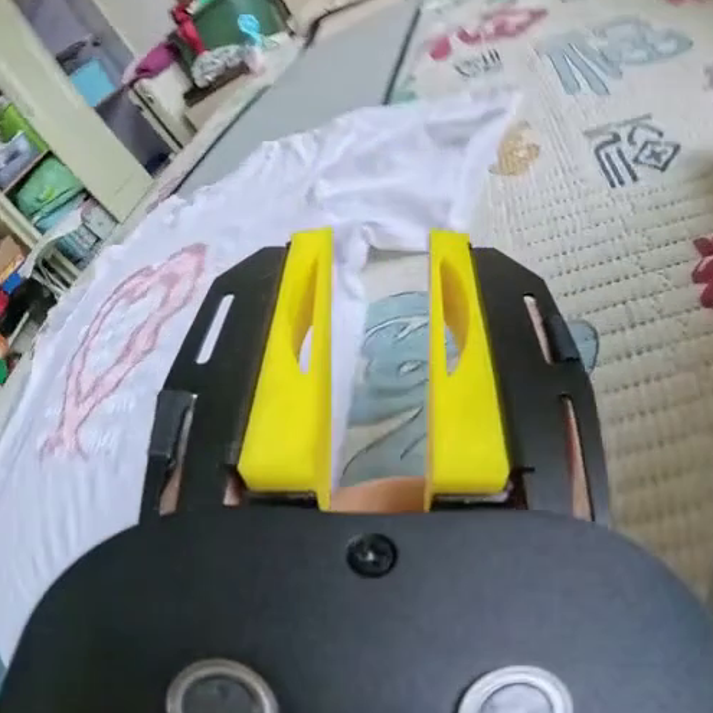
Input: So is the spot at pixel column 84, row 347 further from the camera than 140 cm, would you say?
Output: Nope.
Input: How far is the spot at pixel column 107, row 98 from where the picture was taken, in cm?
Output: 294.5
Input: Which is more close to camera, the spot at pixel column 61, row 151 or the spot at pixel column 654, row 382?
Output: spot at pixel column 654, row 382
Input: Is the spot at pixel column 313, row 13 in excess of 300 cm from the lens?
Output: Nope.
